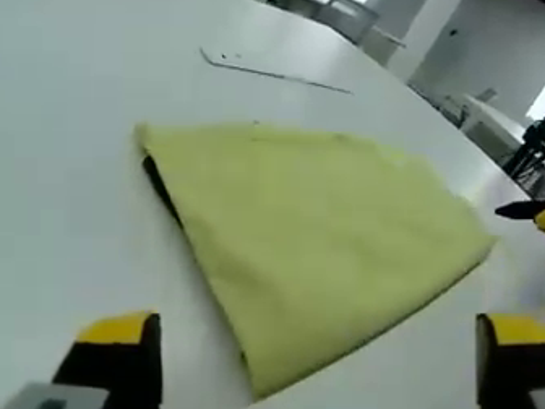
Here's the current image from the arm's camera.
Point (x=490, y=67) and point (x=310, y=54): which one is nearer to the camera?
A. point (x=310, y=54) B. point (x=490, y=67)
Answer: A.
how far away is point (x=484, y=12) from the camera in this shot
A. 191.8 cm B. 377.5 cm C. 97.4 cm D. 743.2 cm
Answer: B.
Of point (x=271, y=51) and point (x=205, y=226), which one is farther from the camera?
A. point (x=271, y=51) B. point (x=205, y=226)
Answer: A.
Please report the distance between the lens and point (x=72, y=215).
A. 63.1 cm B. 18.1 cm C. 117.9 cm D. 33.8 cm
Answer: B.
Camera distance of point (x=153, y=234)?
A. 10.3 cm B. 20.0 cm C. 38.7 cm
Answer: B.
